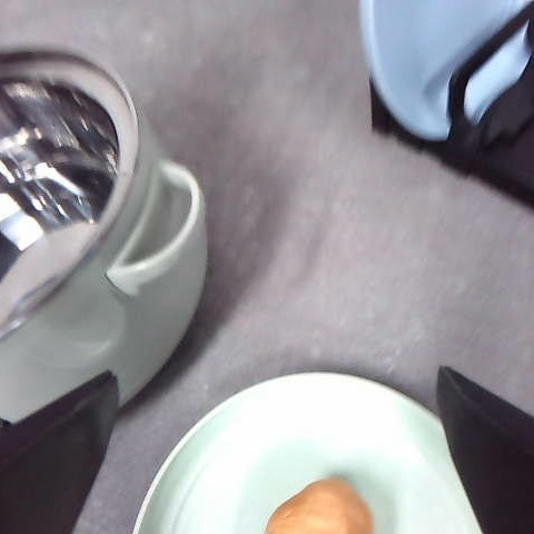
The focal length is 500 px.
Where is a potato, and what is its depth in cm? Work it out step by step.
Pixel: (328, 506)
Edges: (282, 506), (366, 506)
Apparent span = 366 - 282 = 84 px
Physical span: about 4.2 cm
Distance from the camera = focal length * physical span / apparent span = 500 * 4.2 / 84 = 25.0 cm
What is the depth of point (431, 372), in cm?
31.7
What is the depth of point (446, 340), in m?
0.33
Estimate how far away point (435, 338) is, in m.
0.33
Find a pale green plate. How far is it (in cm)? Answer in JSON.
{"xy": [294, 431], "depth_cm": 30.9}
